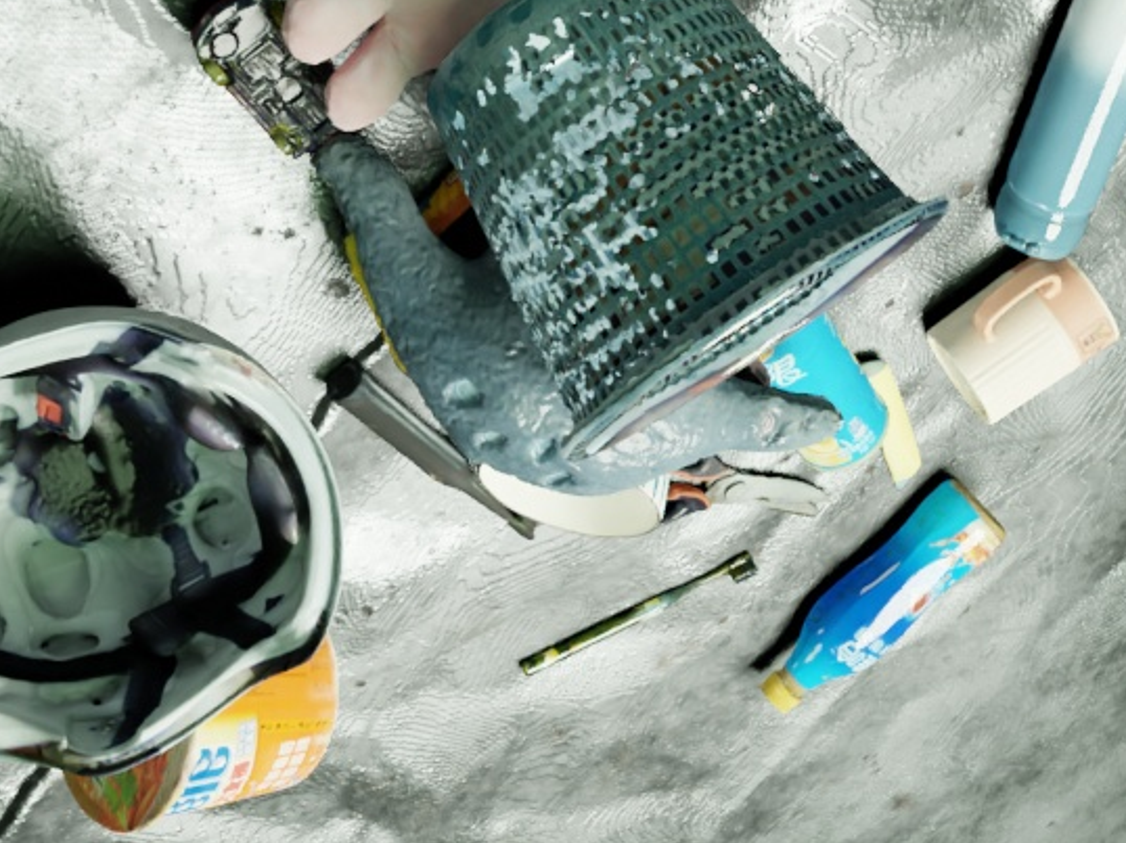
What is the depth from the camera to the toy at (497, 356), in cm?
106.4
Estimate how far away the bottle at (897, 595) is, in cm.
145.3
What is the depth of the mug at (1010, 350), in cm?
130.6
